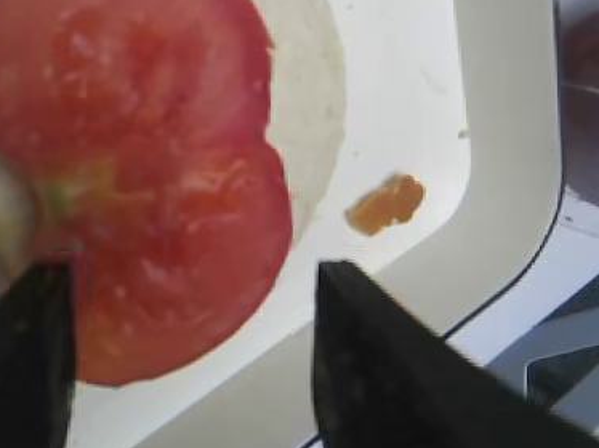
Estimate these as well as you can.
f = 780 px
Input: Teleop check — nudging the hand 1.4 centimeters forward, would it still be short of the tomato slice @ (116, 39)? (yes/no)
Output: Yes.
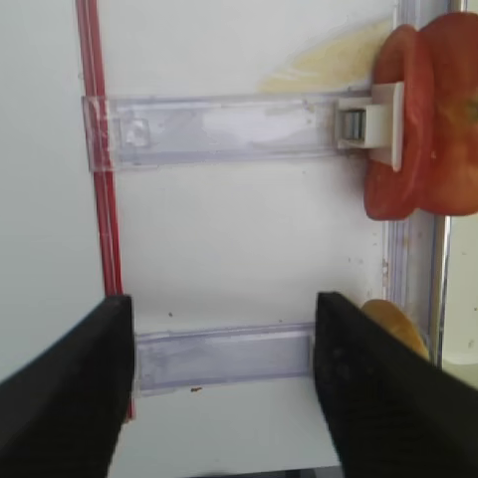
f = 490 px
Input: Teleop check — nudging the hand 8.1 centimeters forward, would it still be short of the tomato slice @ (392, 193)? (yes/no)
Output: Yes.
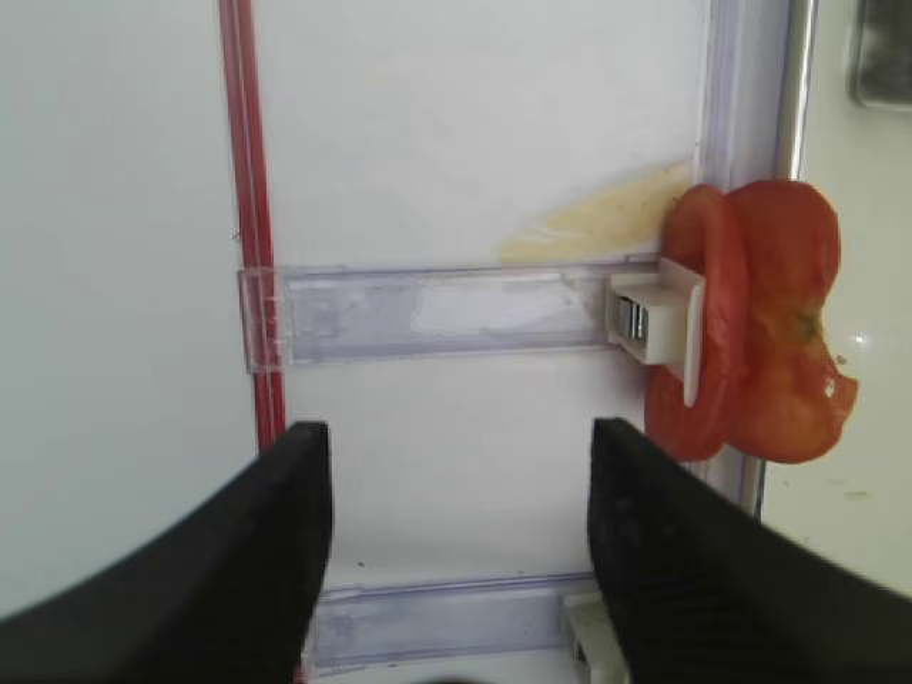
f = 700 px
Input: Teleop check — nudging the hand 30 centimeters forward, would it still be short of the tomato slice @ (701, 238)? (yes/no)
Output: No.
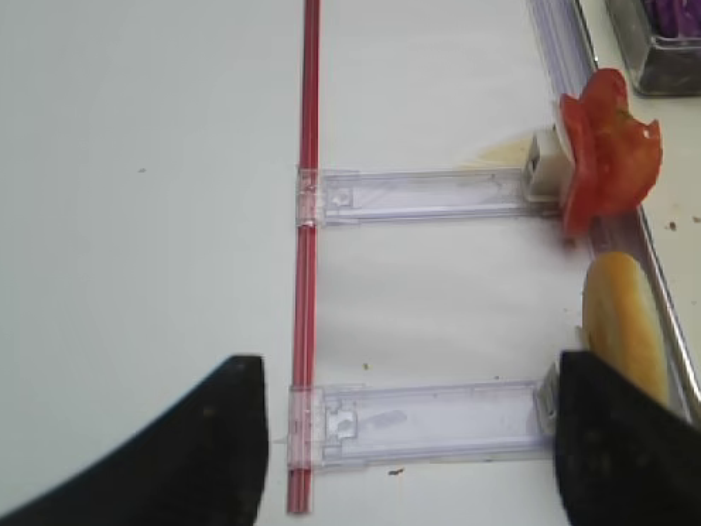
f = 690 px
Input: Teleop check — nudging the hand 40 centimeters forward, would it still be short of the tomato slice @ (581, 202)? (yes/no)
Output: No.
